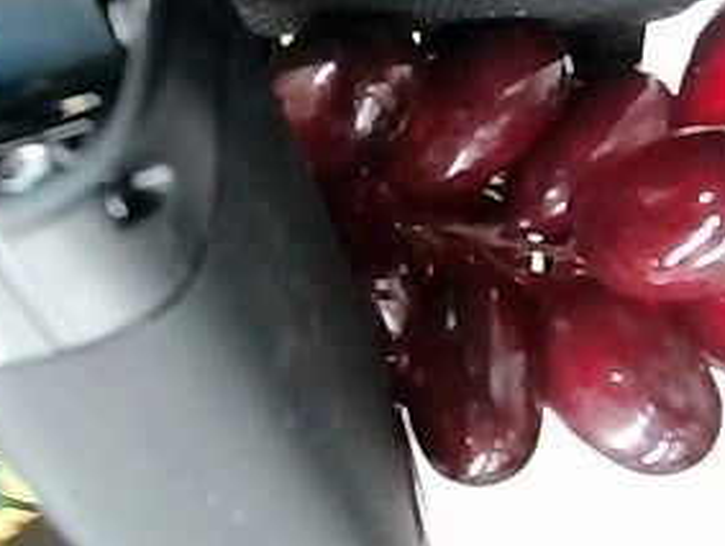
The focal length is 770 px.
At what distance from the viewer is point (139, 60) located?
0.051m

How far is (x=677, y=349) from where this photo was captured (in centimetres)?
9.4

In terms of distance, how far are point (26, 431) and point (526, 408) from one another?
0.058 metres

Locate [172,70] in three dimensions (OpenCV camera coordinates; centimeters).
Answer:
(-1.3, -1.4, 5.2)

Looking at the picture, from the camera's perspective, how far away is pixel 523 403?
9.4cm

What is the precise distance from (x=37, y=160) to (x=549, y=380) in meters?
0.067

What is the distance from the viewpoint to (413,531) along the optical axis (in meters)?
0.090

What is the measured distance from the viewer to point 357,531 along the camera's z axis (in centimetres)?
7.8

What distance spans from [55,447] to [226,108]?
0.097 feet

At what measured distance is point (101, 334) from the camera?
0.054 metres

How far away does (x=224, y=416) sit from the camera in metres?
0.062

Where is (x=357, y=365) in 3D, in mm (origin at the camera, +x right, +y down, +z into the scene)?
(-1, 9, 74)

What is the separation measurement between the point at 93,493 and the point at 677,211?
0.210 feet

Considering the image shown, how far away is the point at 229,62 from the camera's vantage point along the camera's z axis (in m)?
0.058

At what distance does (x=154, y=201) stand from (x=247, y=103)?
0.48 inches

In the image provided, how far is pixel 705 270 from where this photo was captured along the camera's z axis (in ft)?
0.273

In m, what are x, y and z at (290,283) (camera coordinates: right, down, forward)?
(-0.006, 0.001, 0.063)
